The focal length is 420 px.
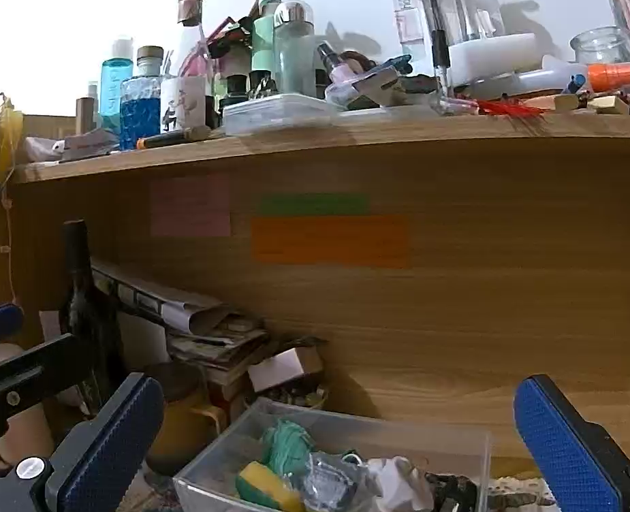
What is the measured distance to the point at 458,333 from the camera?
1.568 feet

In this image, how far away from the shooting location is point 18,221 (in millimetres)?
444

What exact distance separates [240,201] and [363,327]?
0.753 feet

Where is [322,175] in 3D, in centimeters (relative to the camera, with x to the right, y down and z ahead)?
(0.9, -9.8, 50.2)

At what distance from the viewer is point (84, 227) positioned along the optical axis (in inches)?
15.90

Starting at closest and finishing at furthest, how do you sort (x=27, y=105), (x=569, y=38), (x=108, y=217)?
(x=569, y=38), (x=108, y=217), (x=27, y=105)

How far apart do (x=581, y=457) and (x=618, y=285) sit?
1.446 feet

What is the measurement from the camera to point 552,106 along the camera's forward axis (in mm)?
218

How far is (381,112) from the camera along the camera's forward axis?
0.263 m

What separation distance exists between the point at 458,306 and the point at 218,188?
1.138 ft

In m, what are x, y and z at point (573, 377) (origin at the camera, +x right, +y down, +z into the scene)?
(0.317, 0.150, 0.431)

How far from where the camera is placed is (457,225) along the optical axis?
45.7cm

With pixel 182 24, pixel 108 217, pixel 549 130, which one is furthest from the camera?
pixel 108 217

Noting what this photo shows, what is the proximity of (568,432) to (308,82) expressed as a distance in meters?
0.377

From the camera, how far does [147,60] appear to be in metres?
0.371

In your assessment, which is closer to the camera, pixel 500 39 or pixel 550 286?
pixel 500 39

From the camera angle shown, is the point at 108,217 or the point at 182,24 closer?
the point at 182,24

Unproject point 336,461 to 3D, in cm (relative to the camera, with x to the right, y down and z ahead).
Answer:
(1.8, 18.1, 33.9)

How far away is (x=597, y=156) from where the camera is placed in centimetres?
37.9

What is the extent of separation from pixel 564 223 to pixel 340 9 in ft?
1.243

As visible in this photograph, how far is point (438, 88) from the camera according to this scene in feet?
0.835

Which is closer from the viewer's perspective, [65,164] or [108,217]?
[65,164]

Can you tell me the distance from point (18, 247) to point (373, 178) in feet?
1.515
